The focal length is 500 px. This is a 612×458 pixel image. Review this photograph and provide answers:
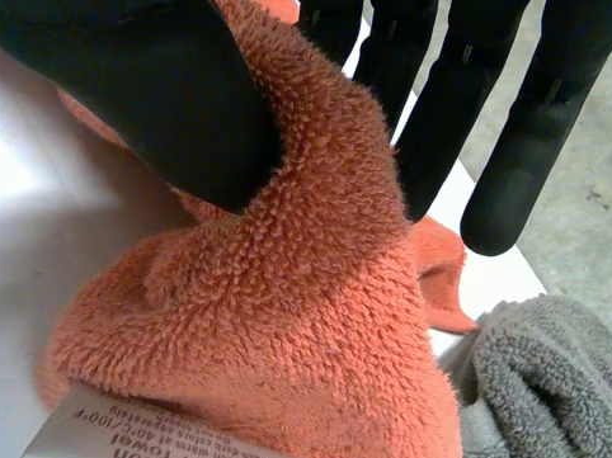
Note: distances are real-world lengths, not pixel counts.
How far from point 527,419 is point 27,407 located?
0.18 m

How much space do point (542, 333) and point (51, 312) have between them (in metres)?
0.23

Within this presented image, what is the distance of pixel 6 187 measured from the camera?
15.1 cm

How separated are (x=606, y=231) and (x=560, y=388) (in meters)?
0.44

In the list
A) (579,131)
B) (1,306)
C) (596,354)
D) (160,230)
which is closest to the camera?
(1,306)

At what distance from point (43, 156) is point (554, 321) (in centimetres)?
26.4

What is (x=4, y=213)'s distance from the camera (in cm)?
14.7

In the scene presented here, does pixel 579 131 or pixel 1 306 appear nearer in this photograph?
pixel 1 306

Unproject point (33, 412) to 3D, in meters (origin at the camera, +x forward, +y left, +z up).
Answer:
(0.124, 0.066, -0.045)

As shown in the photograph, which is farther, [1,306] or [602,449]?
[602,449]

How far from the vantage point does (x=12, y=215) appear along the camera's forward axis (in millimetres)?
148

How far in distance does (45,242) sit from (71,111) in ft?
0.18

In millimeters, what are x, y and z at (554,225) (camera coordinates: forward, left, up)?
(587, -301, 5)

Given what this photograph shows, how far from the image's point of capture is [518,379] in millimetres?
211

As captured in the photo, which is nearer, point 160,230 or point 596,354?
point 160,230

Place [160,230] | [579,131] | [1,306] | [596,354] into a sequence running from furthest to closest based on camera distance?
[579,131]
[596,354]
[160,230]
[1,306]

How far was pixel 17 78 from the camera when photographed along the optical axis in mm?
176

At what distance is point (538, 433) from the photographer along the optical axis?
20.3 cm

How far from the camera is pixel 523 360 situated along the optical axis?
0.21 m

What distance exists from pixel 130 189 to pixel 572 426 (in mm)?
200

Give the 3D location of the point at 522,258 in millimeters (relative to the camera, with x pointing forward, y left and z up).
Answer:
(605, -269, -36)

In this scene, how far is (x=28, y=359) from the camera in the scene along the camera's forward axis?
0.13 m

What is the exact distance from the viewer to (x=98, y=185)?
175 millimetres
